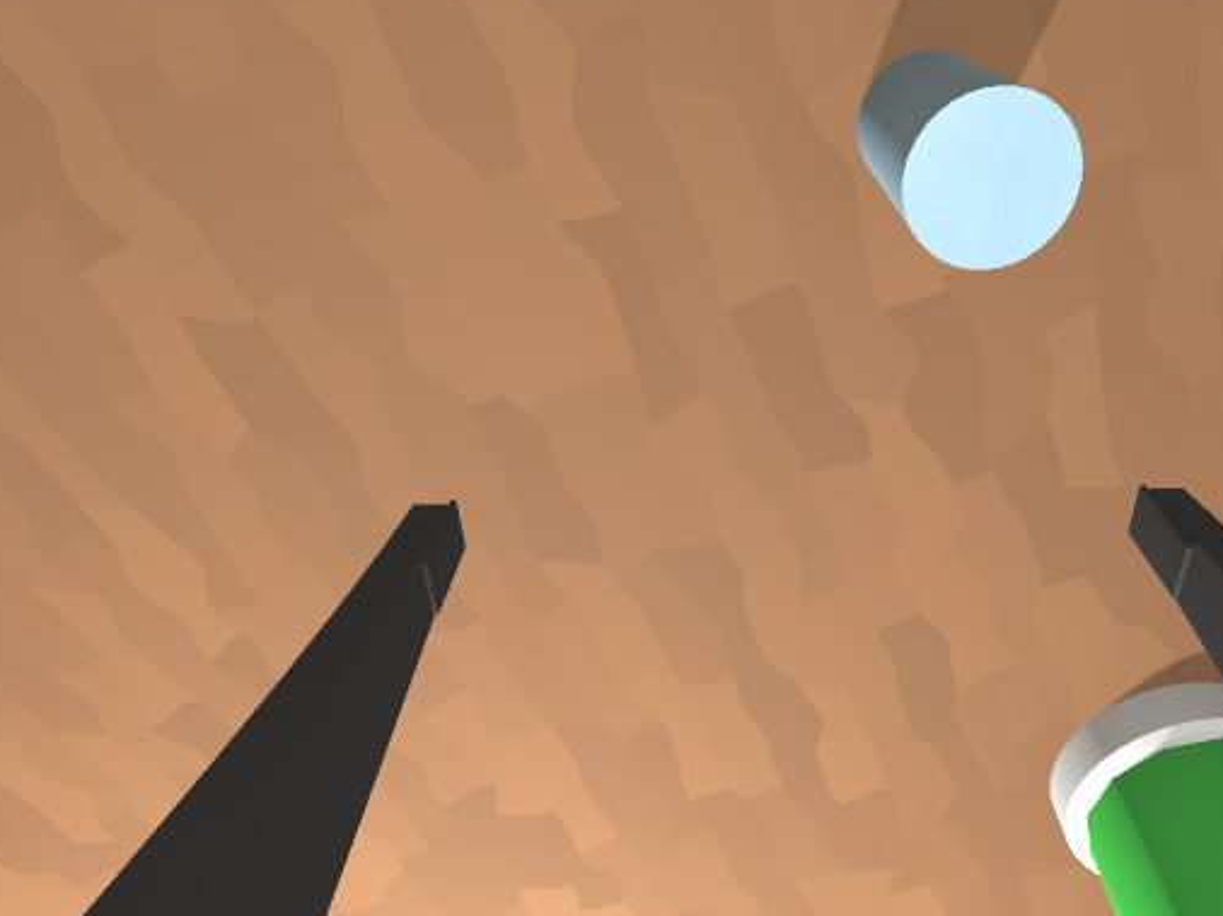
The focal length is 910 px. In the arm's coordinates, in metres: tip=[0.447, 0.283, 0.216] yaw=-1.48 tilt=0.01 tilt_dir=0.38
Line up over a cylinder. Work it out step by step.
Cylinder: pixel (970, 158)
Going straight down, the gripper lands at: (760, 247)
Error right in the picture ≈ 0.035 m
Error up in the picture ≈ 0.035 m
Picture right, in the arm's axes = (cos(yaw), sin(yaw)) = (cos(-1.48), sin(-1.48)) = (0.091, -0.996)
Picture up, in the arm's axes = (-sin(yaw), cos(yaw)) = (0.996, 0.091)
Move = error right * picture right + error up * picture up = 0.035 * (0.091, -0.996) + 0.035 * (0.996, 0.091) = (0.038, -0.032) m
Target = tip + move = (0.447, 0.283) + (0.038, -0.032) = (0.485, 0.251) m
Distance to move = sqrt(0.038^2 + (-0.032)^2) = 0.050 m
Already lined up (within 0.02 m)? 0.050 >= 0.02, so no
